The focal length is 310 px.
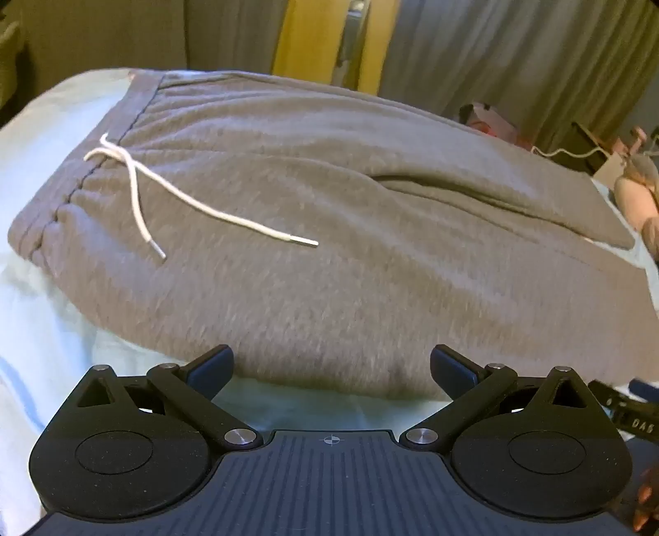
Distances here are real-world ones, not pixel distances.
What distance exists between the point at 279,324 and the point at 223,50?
1.059 m

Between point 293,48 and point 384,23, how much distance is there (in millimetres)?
323

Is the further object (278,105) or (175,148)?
(278,105)

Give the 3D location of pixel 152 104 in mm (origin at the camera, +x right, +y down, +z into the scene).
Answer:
(-237, -217, 307)

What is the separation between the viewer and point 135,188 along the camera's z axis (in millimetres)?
236

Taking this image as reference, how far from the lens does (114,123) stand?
27.5 cm

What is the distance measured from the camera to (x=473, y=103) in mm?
1067

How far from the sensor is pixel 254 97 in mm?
363

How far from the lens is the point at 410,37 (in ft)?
2.815

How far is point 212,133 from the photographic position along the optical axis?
0.975 feet

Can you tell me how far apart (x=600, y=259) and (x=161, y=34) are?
134.3cm

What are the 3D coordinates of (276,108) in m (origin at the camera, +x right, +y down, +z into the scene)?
(-0.077, -0.217, 0.365)

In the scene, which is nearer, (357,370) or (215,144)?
(357,370)

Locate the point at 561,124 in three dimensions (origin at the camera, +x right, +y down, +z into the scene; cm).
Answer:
(110.5, -71.6, 107.0)

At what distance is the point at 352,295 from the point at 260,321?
0.243ft

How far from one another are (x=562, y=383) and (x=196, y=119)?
1.308 feet

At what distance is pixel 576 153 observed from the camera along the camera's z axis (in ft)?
3.427

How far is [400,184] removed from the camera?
0.318 meters

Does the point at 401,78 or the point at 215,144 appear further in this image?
the point at 401,78

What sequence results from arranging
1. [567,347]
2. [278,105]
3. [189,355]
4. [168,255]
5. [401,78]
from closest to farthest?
[189,355] → [168,255] → [567,347] → [278,105] → [401,78]

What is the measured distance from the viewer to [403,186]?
316mm

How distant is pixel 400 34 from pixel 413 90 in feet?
0.794

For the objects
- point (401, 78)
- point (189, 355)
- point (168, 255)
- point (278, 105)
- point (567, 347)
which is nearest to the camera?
point (189, 355)
